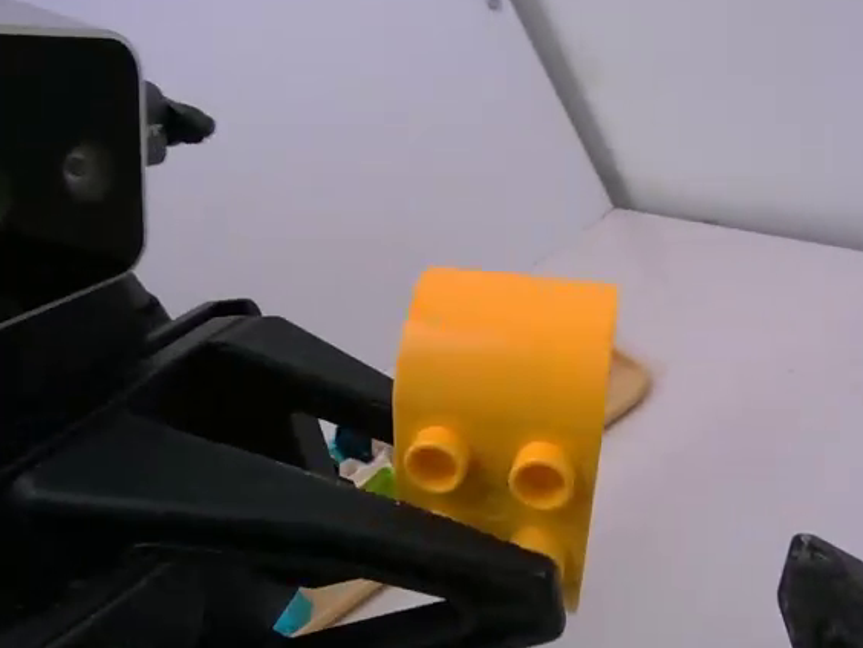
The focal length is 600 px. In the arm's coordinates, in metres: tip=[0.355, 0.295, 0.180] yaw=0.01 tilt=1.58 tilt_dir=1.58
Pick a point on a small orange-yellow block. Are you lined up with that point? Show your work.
Small orange-yellow block: at (501, 383)
Where the gripper would land, going straight down: (488, 572)
Offset right in the image ≈ 0.017 m
Offset up in the image ≈ 0.006 m
Image right, in the arm's axes = (cos(yaw), sin(yaw)) = (cos(0.01), sin(0.01)) = (1.000, 0.010)
Image up, in the arm's axes = (-sin(yaw), cos(yaw)) = (-0.010, 1.000)
Move = offset right × image right + offset up × image up = 0.017 × (1.000, 0.010) + 0.006 × (-0.010, 1.000) = (0.017, 0.006) m
Goal = tip + move = (0.355, 0.295) + (0.017, 0.006) = (0.372, 0.301) m
Length of the move = √(0.017² + 0.006²) = 0.018 m
Lined up (within 0.02 m)? 0.018 < 0.02, so yes
